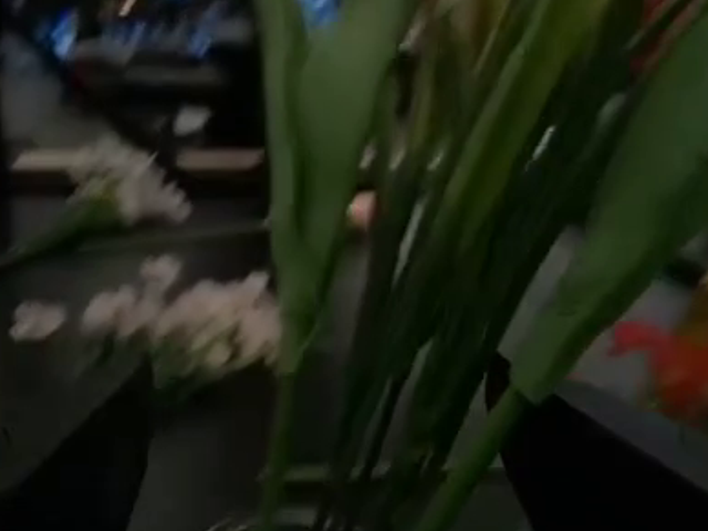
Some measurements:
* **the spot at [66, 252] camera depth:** 0.536 m
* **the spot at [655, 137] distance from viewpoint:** 0.082 m
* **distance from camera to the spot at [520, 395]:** 0.094 m
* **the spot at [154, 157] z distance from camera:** 0.692 m
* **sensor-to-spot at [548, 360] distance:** 0.089 m
